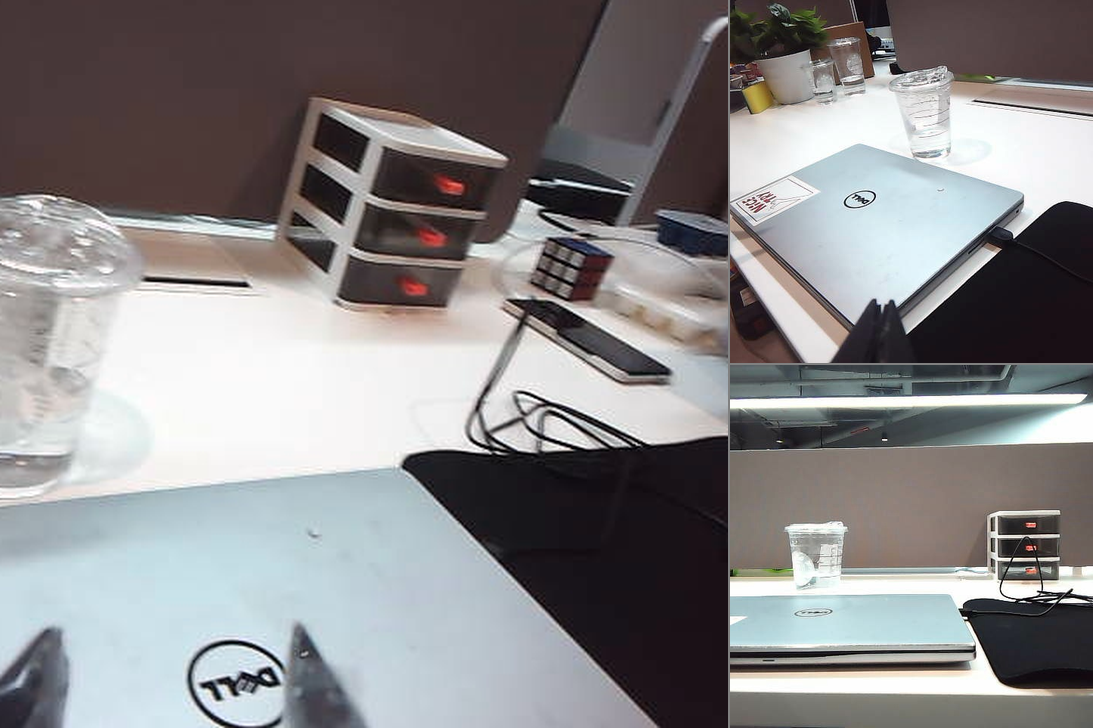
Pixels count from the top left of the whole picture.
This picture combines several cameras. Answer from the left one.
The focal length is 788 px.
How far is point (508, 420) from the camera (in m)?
0.589
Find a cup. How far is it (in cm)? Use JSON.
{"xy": [32, 349], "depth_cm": 33.7}
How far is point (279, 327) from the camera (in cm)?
65.0
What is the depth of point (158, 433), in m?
0.462
